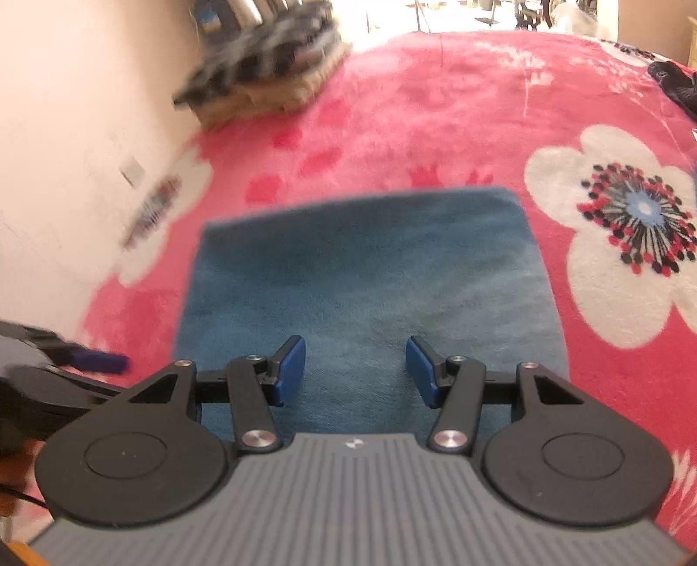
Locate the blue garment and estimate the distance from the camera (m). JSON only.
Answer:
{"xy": [366, 270], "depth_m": 0.198}

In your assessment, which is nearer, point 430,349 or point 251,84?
point 430,349

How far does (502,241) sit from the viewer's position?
19.2 cm

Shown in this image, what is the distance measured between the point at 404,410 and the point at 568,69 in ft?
1.66

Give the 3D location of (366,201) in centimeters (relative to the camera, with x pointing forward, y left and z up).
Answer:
(21.0, -0.8, 4.5)

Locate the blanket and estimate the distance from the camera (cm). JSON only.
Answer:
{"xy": [435, 109], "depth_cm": 35.0}

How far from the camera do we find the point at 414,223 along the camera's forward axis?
20.5 cm

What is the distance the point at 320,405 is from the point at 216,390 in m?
0.08

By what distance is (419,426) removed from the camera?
142 mm

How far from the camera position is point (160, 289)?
0.30 metres

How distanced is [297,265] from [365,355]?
7.2cm

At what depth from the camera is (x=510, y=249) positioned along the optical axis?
0.19 meters

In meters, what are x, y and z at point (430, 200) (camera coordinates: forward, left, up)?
(0.209, -0.051, 0.046)

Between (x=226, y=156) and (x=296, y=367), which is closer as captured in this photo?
(x=296, y=367)

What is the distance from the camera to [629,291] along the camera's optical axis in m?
0.17

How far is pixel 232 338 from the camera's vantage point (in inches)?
7.36

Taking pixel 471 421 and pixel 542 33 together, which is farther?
pixel 542 33

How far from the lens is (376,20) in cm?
186.0

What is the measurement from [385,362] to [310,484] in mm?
126
